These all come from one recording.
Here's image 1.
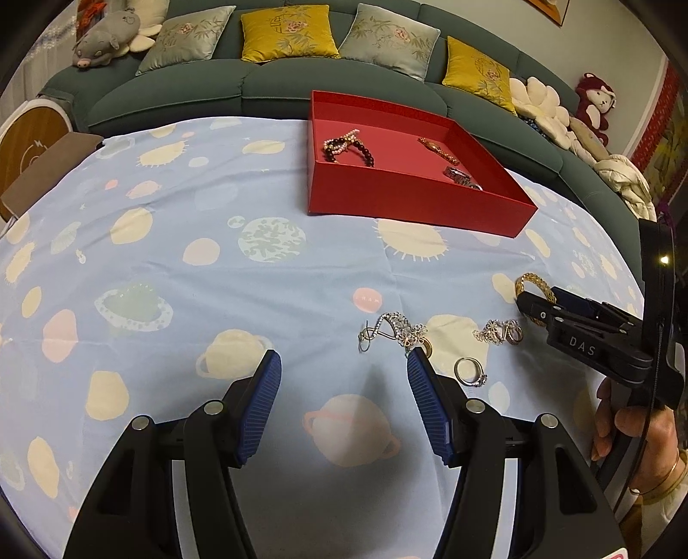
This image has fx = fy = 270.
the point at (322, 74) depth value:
66.8 cm
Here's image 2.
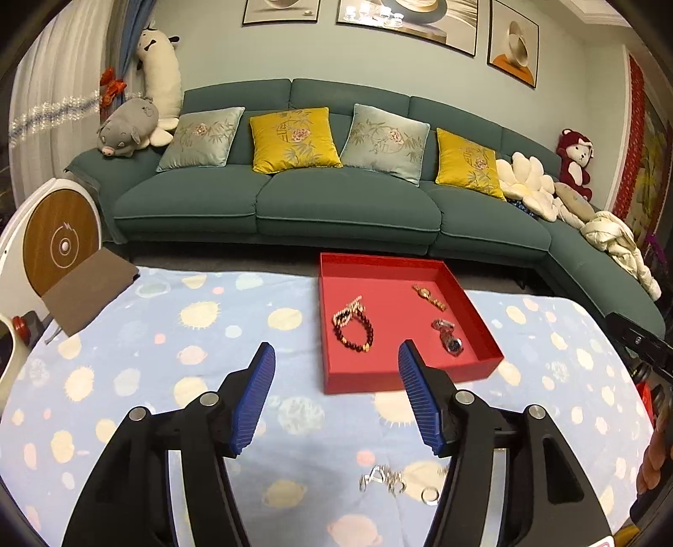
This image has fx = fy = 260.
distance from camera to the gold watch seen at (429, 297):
45.3 cm
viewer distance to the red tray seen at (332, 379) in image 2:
26.5 cm
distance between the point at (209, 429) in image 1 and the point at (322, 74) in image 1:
96.3 cm
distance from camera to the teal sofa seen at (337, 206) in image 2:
90.1 cm
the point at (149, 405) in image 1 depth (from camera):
10.9 cm
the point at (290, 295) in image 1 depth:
17.0 cm
